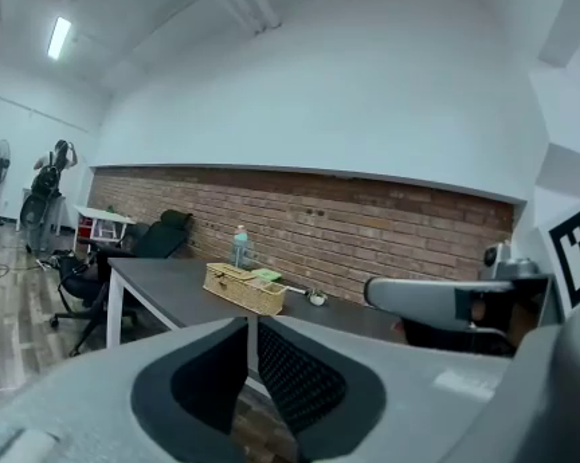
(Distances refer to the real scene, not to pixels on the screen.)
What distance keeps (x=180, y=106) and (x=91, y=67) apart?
2926mm

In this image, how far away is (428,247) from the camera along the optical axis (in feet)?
3.245

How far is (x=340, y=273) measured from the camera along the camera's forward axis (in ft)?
3.745

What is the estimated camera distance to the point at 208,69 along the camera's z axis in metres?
1.579

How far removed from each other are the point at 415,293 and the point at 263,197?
50.90 inches

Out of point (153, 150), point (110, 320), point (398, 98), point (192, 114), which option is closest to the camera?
point (110, 320)

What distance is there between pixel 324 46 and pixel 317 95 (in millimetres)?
474

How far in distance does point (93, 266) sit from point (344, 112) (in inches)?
71.35

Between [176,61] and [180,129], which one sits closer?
[180,129]

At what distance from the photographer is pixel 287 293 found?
1007mm

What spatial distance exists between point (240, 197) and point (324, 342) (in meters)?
1.432

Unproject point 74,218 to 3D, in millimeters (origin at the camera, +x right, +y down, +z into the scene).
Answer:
(-4338, -200, 2751)

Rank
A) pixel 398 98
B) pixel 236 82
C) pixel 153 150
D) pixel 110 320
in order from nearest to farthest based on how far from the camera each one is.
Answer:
pixel 110 320 → pixel 398 98 → pixel 236 82 → pixel 153 150

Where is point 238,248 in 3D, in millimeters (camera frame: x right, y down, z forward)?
(-296, 104, 1142)

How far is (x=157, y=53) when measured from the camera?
1.899m

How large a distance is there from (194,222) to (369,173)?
4.517 ft

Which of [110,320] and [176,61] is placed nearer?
[110,320]

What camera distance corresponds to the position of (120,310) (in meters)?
0.714

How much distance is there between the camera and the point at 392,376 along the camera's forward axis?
0.059 m

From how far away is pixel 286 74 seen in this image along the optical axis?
1228 millimetres

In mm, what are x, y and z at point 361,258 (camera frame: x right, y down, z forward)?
(396, 149, 1109)

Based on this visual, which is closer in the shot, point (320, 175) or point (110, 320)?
point (110, 320)

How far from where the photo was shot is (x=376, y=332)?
2.433 ft
